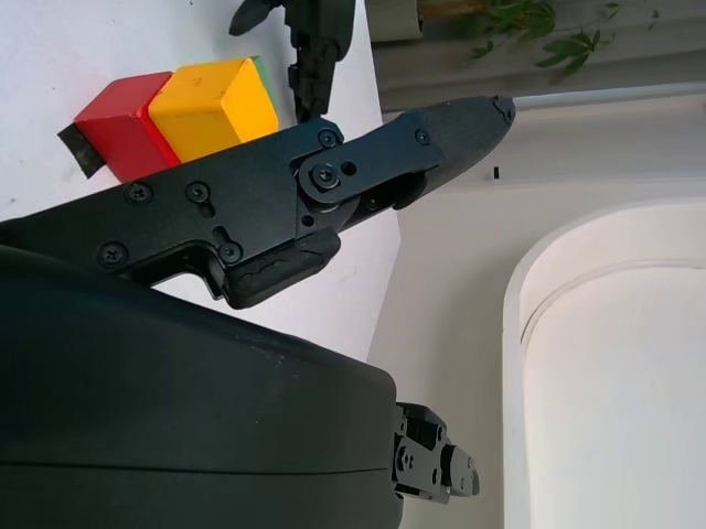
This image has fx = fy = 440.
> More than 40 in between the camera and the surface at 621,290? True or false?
false
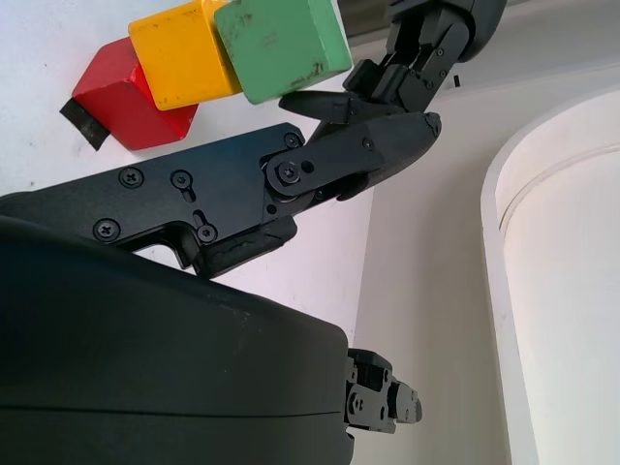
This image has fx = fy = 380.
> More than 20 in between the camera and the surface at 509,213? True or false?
true
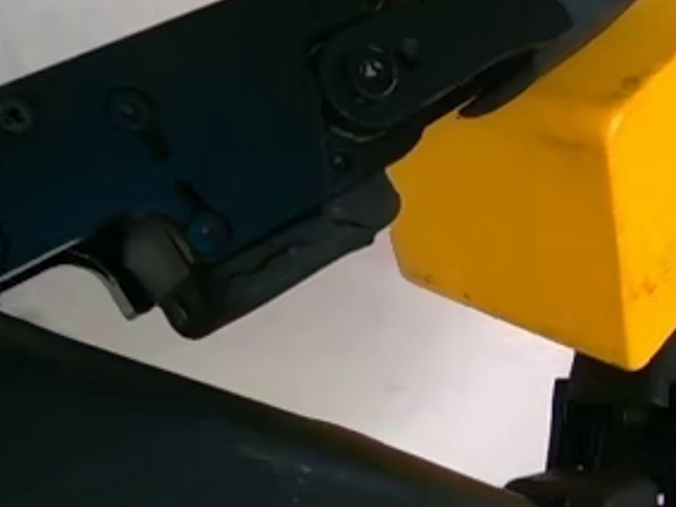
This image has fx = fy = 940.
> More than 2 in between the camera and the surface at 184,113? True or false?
true
